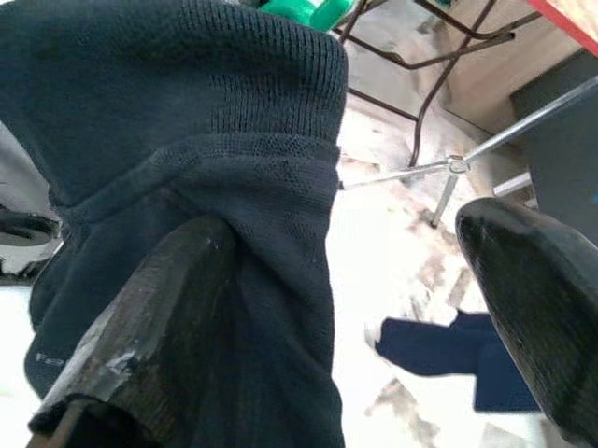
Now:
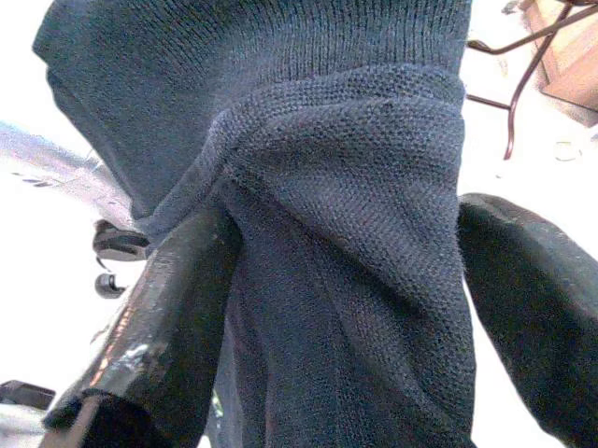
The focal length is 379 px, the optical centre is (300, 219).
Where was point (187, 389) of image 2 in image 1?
on the gripper
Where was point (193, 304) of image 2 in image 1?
on the gripper
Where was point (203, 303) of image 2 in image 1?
on the gripper
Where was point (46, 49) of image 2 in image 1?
out of view
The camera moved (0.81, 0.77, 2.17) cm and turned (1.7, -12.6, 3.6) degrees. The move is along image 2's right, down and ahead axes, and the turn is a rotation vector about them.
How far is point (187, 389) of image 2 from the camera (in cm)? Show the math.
In image 1: it moves with the camera, so can't triangulate
Depth ~ 6.2 cm
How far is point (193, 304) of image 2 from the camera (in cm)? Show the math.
In image 1: it moves with the camera, so can't triangulate
Depth ~ 6.6 cm
